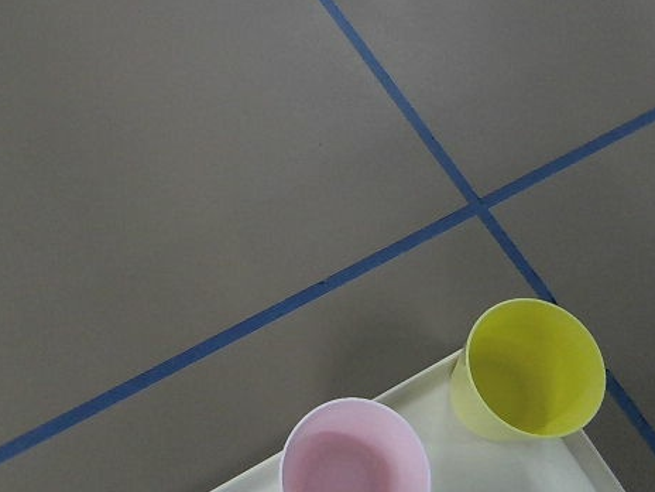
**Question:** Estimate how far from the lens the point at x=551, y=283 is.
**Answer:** About 47.6 centimeters

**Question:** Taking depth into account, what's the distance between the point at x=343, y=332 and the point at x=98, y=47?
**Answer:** About 31.4 centimeters

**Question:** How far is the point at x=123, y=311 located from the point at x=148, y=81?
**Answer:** About 19.5 centimeters

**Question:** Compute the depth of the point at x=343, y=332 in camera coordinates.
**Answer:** About 45.0 centimeters

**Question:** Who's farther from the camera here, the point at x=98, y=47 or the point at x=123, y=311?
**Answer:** The point at x=98, y=47

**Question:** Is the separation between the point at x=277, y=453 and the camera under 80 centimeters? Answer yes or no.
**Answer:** Yes

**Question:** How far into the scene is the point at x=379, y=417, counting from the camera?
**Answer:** About 36.0 centimeters

